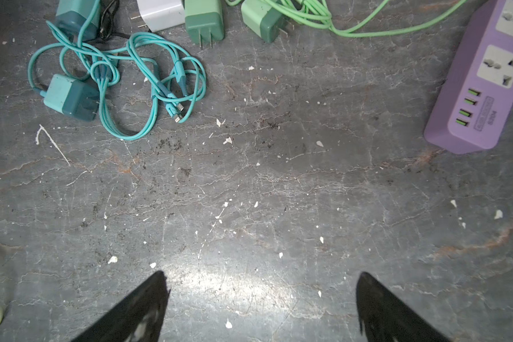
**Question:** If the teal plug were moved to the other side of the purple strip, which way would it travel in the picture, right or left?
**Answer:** right

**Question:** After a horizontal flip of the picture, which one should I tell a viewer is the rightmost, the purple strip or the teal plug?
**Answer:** the teal plug

